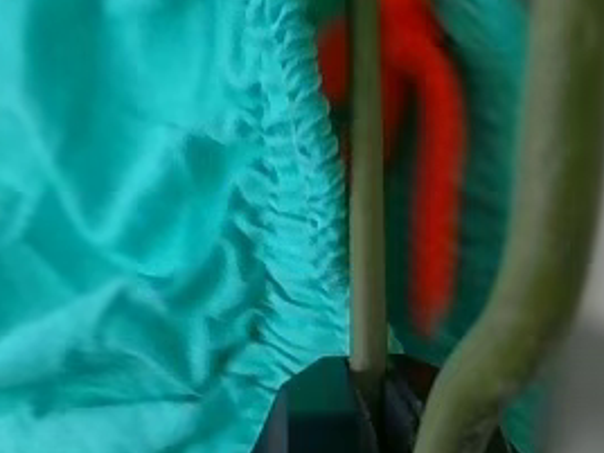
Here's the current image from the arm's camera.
Calculate the distance from the spot at pixel column 447, row 91 to the spot at pixel column 127, row 100. Give it in inches. Answer in JSON. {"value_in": 1.9}
Assess if the spot at pixel column 167, row 300 is at a larger distance from the camera than the spot at pixel column 447, row 91. Answer in JSON. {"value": true}
Compute the depth of the spot at pixel column 127, row 100 in camera coordinates. Give it in inches. Answer in JSON. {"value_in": 5.0}
